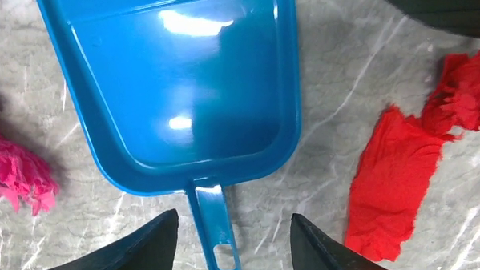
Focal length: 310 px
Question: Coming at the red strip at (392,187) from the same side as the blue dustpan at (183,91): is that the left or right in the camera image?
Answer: left

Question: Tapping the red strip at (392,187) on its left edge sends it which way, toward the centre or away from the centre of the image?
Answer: away from the centre

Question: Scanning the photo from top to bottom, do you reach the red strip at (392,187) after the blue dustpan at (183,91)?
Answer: yes

